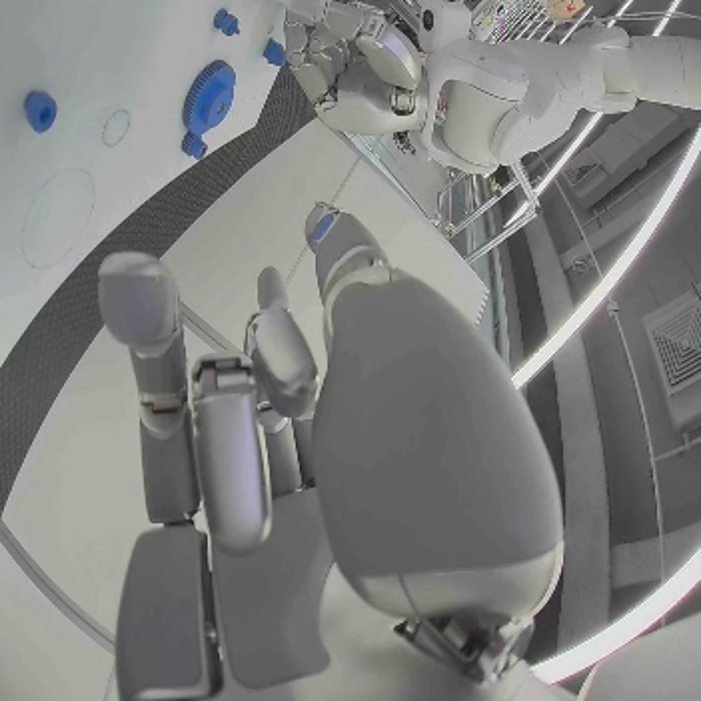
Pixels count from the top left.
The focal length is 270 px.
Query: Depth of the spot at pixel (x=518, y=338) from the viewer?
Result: 2.64 m
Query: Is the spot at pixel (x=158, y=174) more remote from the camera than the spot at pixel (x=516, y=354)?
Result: nope
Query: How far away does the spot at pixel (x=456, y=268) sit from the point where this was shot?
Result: 1.33 m
